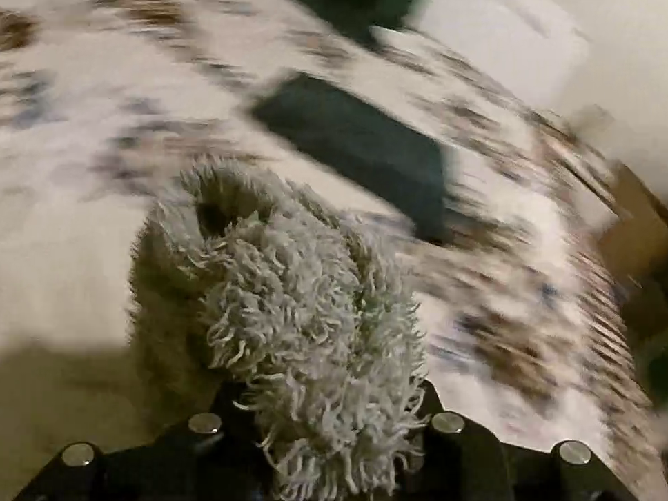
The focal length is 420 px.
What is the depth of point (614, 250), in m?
1.642
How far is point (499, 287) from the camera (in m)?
0.539
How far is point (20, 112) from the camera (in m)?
0.343
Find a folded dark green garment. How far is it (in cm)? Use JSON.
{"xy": [360, 148], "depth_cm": 57.1}
